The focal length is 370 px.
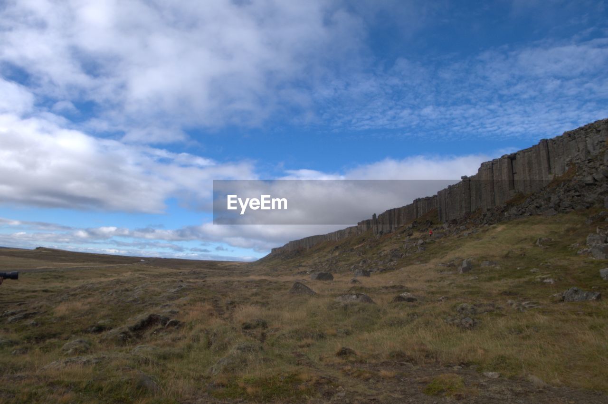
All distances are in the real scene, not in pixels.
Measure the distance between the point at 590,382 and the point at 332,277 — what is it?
26701 millimetres

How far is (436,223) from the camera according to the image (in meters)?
57.2

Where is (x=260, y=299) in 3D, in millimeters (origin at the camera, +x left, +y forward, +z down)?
(2489, 21203, 5502)

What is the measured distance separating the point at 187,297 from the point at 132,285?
1106 centimetres

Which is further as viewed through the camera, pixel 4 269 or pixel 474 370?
pixel 4 269

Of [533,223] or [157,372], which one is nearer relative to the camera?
[157,372]

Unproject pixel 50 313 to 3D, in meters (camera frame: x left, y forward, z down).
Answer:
(12.42, 18.34, 5.48)

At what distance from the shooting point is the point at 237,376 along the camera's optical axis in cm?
848

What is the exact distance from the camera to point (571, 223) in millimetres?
30797

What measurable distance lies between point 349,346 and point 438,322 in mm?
3474

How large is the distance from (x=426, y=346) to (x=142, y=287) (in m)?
20.9

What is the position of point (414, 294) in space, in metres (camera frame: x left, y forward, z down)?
(-5.59, 18.94, 4.67)

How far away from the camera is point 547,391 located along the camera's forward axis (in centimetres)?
692

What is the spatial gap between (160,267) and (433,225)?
5513cm

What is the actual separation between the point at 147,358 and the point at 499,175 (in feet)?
149

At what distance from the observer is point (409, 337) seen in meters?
11.5

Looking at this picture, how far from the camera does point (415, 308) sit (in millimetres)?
15258

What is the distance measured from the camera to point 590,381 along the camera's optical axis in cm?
718

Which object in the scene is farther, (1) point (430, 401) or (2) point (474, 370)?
(2) point (474, 370)

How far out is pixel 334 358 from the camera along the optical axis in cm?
1006

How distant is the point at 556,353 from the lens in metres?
8.95

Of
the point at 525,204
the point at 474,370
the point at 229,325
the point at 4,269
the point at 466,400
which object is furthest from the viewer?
the point at 4,269

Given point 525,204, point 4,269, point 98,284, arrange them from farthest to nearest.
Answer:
1. point 4,269
2. point 525,204
3. point 98,284
